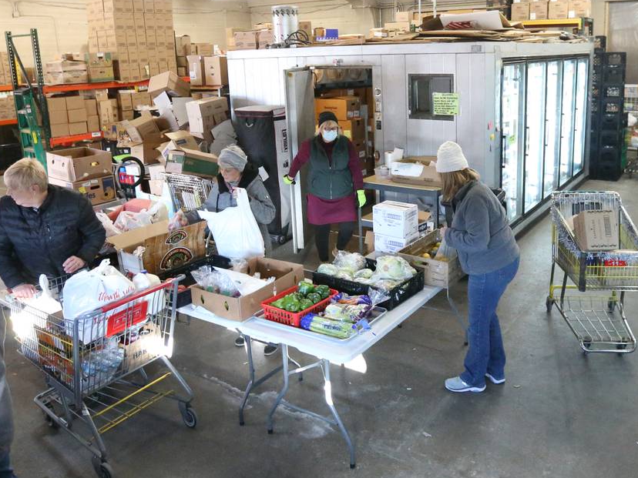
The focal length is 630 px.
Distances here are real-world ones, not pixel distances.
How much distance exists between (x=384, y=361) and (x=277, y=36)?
477cm

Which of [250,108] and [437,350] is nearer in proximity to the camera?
[437,350]

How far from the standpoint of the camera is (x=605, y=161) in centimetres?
1097

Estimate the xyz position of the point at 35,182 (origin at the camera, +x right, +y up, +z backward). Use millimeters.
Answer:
(-1689, 336, -3681)

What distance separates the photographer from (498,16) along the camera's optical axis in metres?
7.29

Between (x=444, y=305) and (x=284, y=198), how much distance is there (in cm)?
255

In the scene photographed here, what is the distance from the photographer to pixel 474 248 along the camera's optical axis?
3887 mm

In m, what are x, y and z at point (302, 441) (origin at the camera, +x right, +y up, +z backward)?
(-0.10, -1.24, -3.87)

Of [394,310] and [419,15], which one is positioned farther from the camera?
[419,15]

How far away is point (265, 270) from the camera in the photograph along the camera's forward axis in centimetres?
423

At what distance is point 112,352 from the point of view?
3.51m

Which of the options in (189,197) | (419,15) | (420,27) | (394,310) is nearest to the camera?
(394,310)

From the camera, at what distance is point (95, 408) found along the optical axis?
420 centimetres

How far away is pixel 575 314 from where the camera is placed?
5.51m

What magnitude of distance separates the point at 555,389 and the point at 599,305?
163cm

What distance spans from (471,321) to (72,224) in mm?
2642

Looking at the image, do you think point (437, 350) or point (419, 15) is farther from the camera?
point (419, 15)

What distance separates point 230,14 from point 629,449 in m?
20.7

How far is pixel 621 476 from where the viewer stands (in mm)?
3495

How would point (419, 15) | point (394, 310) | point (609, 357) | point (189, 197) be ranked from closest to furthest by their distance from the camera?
1. point (394, 310)
2. point (609, 357)
3. point (189, 197)
4. point (419, 15)

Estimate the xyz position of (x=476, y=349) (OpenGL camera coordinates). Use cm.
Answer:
(104, -73, -421)

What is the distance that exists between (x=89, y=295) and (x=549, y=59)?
6.88 meters

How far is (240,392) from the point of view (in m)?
4.48
